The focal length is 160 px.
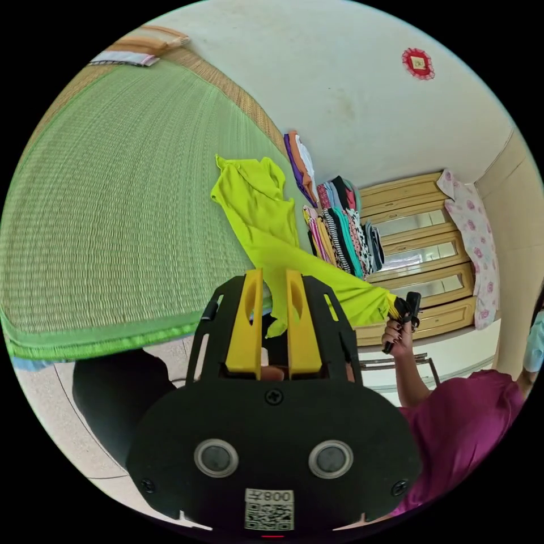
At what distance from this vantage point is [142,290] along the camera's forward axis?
0.184m

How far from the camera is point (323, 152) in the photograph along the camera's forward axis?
128.7 centimetres

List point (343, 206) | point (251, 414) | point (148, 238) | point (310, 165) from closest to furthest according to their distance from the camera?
1. point (251, 414)
2. point (148, 238)
3. point (310, 165)
4. point (343, 206)

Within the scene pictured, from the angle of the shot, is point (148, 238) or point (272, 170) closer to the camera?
point (148, 238)

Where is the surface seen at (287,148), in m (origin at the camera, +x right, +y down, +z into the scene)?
(0.103, -1.005, 1.011)

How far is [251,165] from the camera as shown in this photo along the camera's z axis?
44.0cm

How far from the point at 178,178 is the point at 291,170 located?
0.976 m

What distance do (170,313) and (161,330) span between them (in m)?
0.031

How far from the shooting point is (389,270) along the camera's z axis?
1.881 meters

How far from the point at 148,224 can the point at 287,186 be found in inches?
32.58

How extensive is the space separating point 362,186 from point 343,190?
0.760m

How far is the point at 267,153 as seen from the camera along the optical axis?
2.210 ft

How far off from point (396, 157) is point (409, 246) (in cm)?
118.1

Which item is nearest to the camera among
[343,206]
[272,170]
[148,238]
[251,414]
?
[251,414]

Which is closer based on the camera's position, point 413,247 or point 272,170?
point 272,170

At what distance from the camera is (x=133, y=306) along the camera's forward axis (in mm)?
167

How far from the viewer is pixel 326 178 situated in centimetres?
175.0

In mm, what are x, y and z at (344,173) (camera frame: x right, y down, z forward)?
(890, -1302, 1635)

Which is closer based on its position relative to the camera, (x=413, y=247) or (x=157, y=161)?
(x=157, y=161)

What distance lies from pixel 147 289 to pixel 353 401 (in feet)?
0.861

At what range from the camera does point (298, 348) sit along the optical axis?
2.73 inches

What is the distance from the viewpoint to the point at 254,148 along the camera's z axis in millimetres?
561

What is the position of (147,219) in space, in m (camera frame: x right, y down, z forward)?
(-0.210, -0.095, 0.203)
